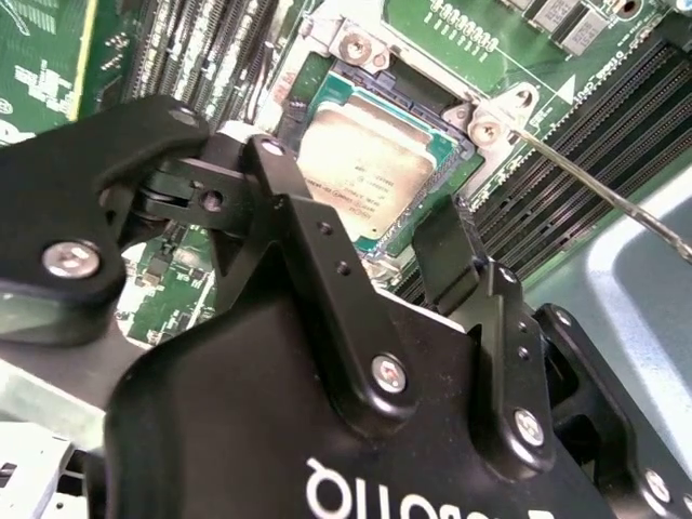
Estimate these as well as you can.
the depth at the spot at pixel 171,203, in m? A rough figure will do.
Maybe 0.11 m.
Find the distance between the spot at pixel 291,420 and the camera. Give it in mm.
Looks like 63 mm.
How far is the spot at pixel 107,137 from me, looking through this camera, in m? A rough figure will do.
I'd say 0.08 m.
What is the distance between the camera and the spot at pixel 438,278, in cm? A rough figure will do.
Roughly 14 cm from the viewpoint.
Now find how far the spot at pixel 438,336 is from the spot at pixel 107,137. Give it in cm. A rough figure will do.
8 cm
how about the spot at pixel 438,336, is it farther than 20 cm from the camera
No.
